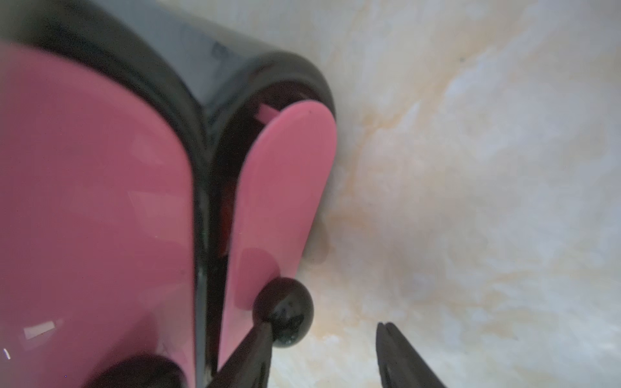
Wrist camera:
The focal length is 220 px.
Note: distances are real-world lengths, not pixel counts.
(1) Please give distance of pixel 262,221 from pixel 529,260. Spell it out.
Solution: eighty-nine millimetres
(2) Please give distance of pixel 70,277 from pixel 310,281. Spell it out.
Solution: one hundred seven millimetres
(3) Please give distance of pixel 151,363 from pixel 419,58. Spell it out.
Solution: one hundred twenty-eight millimetres
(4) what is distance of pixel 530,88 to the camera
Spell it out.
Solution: sixty millimetres
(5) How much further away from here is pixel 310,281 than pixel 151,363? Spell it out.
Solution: sixty-eight millimetres
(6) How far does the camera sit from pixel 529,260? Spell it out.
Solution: sixty-nine millimetres
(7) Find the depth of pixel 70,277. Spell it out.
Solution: forty-seven millimetres
